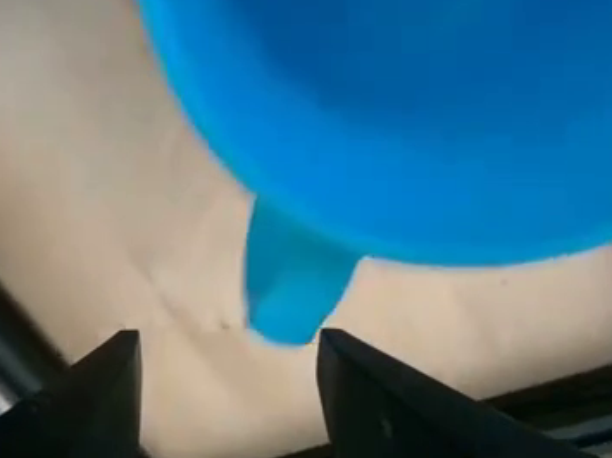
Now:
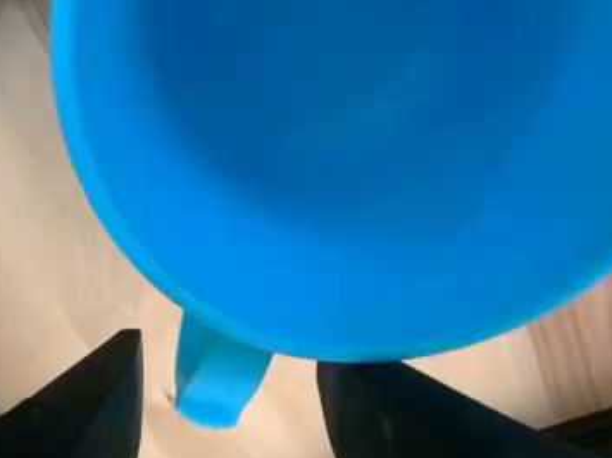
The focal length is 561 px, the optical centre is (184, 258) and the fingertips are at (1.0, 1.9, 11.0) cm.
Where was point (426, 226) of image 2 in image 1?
[531, 124]
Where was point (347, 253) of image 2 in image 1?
[438, 156]
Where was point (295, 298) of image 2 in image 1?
[384, 203]
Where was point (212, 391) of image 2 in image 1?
[286, 309]
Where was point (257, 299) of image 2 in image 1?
[343, 204]
